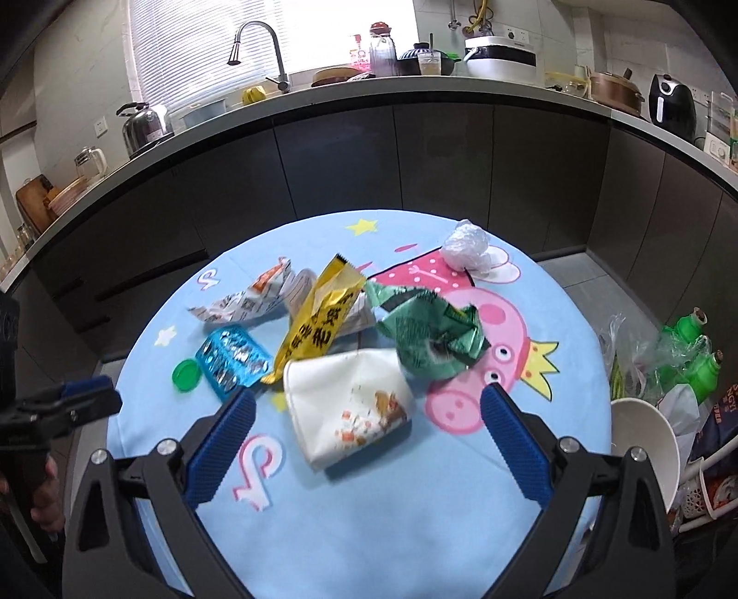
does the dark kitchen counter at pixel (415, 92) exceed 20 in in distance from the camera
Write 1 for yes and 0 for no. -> 1
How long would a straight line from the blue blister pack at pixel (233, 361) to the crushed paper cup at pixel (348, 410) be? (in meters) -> I'd say 0.14 m.
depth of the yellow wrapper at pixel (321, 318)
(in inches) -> Looks like 9 in.
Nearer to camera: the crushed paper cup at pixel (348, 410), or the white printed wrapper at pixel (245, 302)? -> The crushed paper cup is closest.
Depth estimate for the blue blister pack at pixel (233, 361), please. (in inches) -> Depth: 10 in.
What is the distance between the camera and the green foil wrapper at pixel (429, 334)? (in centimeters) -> That's 22 cm.
